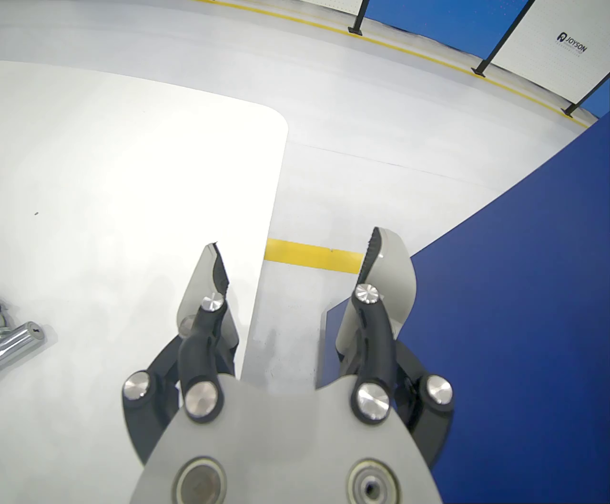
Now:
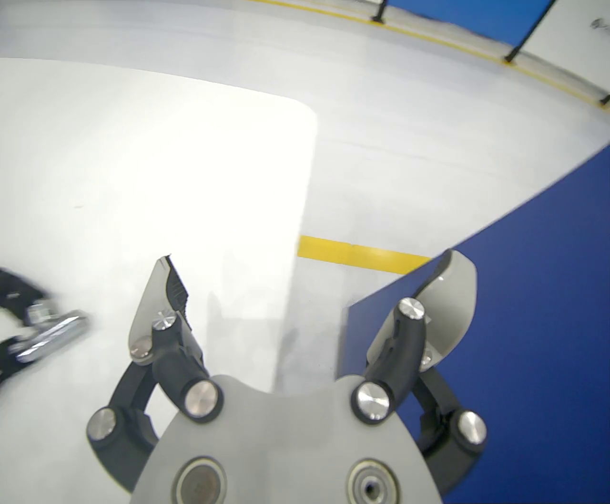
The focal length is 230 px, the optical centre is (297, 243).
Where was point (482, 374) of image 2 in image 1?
[450, 374]
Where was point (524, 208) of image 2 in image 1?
[485, 212]
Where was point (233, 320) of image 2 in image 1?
hidden
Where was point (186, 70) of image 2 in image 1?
[162, 73]
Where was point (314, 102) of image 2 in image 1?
[293, 108]
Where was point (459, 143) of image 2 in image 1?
[432, 150]
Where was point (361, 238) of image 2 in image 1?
[340, 243]
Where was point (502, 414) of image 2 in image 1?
[469, 413]
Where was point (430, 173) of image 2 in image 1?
[405, 179]
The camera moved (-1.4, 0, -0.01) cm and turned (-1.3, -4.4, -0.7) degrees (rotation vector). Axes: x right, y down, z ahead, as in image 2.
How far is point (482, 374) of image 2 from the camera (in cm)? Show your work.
Same point in image 1: (450, 374)
Lens distortion: too large to triangulate
Depth by eye ≈ 23.0 cm
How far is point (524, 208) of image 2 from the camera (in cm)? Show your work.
Same point in image 1: (485, 212)
Lens distortion: too large to triangulate
Depth by eye ≈ 23.2 cm
